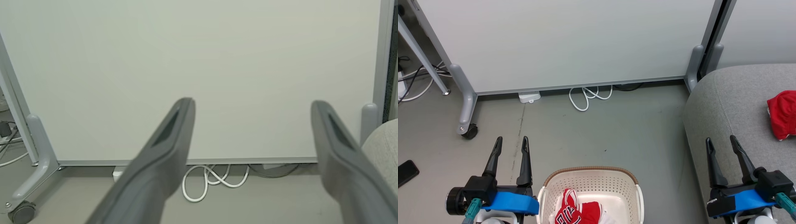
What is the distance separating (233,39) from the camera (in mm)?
706

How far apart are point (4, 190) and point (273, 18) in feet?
3.342

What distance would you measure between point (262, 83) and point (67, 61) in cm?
52.6

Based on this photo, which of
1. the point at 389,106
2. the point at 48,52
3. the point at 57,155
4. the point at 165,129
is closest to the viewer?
the point at 165,129

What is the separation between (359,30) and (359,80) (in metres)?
0.125

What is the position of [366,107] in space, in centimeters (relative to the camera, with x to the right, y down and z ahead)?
(42.6, -0.9, 69.5)

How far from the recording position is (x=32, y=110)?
3.174ft

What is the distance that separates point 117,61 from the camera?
0.815 m

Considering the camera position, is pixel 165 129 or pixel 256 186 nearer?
pixel 165 129

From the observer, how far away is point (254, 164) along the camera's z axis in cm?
94.3

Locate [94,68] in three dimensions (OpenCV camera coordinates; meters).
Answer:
(-0.276, -0.116, 0.844)

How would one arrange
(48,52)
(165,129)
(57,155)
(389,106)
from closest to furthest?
1. (165,129)
2. (389,106)
3. (48,52)
4. (57,155)

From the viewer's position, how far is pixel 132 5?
2.405 feet

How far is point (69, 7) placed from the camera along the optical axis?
30.62 inches

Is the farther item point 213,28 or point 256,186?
point 256,186

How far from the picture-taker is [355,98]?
694mm

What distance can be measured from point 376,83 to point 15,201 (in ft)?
3.303

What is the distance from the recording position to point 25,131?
3.815ft

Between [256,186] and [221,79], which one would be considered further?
[256,186]

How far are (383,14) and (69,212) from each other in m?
0.979

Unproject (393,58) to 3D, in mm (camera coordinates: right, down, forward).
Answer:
(469, -129, 641)

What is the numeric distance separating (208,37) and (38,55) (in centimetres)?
47.4

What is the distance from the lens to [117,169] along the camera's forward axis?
1.028 metres
